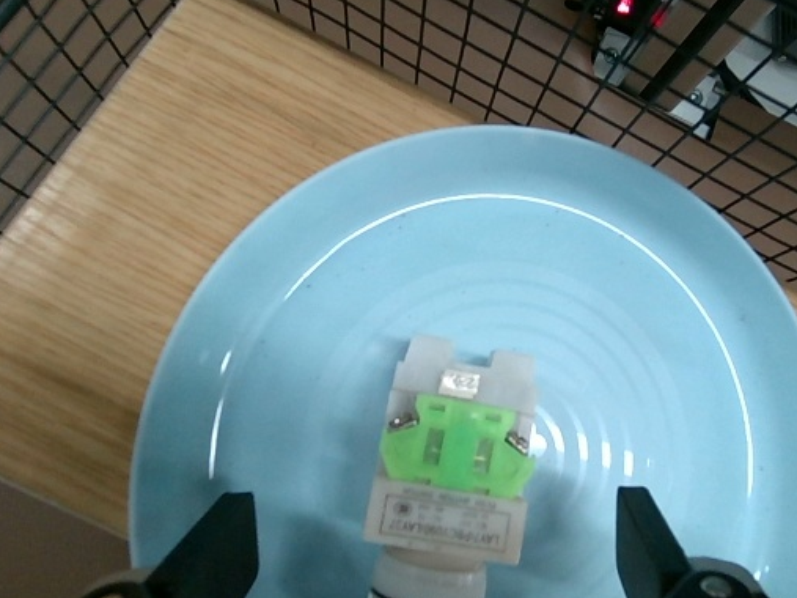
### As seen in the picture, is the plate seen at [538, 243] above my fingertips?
yes

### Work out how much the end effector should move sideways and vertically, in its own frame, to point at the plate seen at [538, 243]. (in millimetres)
29 right, 69 up

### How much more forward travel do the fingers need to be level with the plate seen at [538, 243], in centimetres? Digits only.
2.9

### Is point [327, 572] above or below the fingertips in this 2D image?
below

